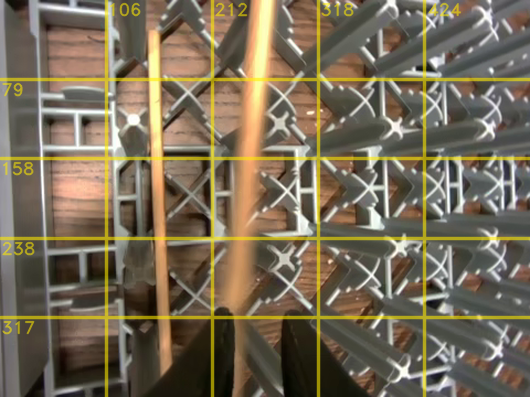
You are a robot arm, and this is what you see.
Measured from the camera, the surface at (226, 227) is 209 mm away.
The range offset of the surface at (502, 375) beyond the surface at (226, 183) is 70 mm.
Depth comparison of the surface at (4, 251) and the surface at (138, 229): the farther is the surface at (138, 229).
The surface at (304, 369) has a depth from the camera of 63 mm.
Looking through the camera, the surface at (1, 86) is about 135 mm away.
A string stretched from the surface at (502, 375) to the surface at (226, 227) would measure 251 mm.
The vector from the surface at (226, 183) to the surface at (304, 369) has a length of 157 mm.
